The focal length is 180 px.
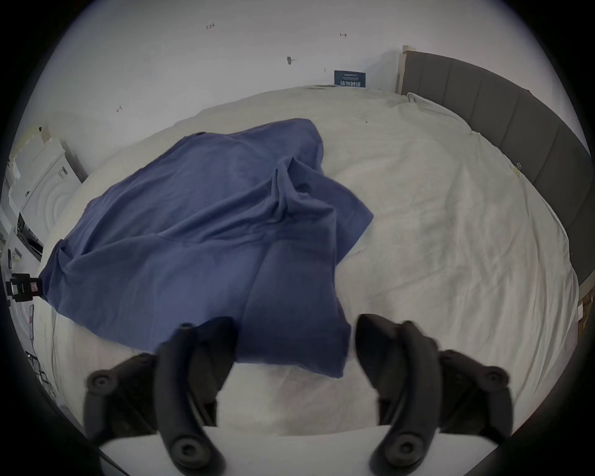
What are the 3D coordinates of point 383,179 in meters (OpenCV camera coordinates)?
(0.110, -0.075, 0.200)

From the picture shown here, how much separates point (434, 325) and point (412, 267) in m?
0.057

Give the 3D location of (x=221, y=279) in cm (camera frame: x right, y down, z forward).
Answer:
(-8.5, 4.6, 18.2)

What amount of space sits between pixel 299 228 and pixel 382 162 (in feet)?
0.510

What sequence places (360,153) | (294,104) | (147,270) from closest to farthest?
(147,270)
(360,153)
(294,104)

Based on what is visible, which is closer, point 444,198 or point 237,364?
point 237,364

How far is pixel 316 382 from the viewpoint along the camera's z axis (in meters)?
0.097

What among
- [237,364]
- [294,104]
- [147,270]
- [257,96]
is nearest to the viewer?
[237,364]

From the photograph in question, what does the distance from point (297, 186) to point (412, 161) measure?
0.187 metres

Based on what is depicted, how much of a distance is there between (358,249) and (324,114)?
34.4 cm

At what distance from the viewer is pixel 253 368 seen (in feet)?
0.343

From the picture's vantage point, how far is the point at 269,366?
0.347 ft

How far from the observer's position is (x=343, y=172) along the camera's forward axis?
20.9cm

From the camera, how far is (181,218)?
17.8 cm

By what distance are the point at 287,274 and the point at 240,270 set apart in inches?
2.20

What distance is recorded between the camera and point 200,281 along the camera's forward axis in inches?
7.18

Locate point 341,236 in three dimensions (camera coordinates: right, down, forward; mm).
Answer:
(51, -2, 201)

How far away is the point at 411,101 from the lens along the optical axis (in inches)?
18.72

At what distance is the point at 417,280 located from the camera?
0.431 ft

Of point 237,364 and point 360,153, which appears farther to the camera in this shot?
point 360,153

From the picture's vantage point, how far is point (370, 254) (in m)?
0.149

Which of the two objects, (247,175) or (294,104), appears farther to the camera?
(294,104)

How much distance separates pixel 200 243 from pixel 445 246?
29.0cm
